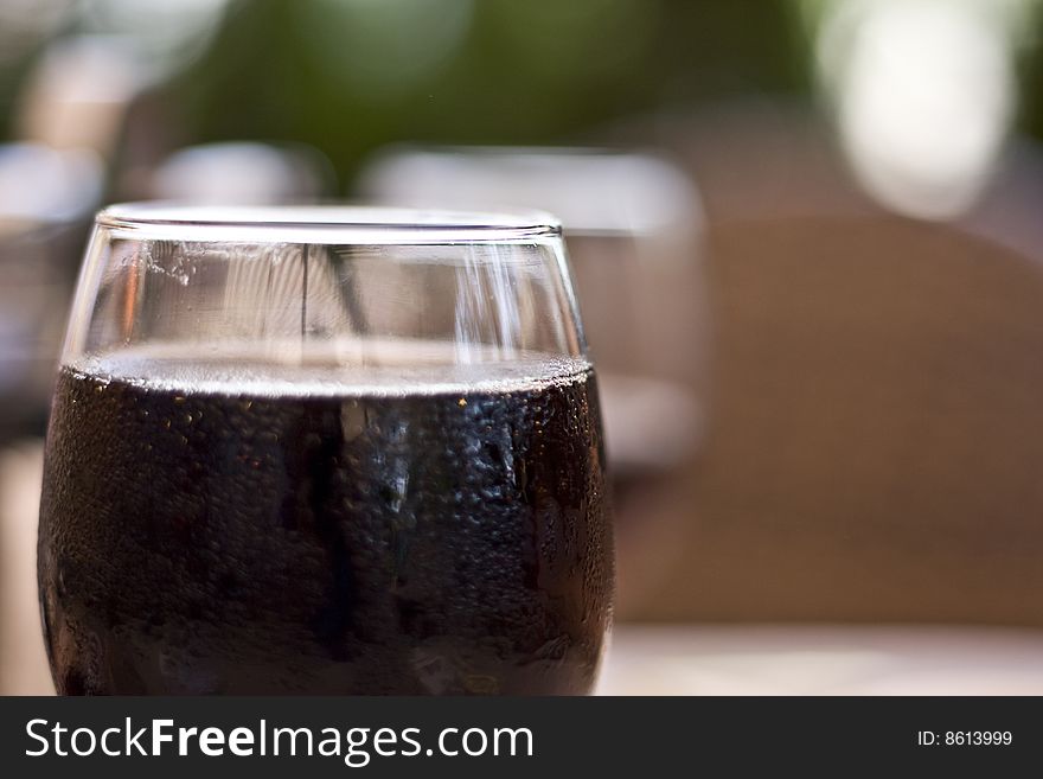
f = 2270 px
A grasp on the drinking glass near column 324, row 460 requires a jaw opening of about 3.1 inches.
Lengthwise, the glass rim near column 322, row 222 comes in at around 2.7 inches.
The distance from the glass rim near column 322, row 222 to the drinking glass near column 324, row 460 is 1.5 inches.
